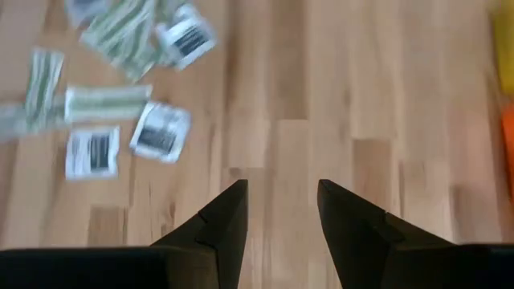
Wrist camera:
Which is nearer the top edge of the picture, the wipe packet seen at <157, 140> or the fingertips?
the wipe packet seen at <157, 140>
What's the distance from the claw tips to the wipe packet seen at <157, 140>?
~0.197 metres
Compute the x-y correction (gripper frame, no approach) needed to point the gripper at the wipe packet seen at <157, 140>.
left by 0.116 metres; down by 0.035 metres
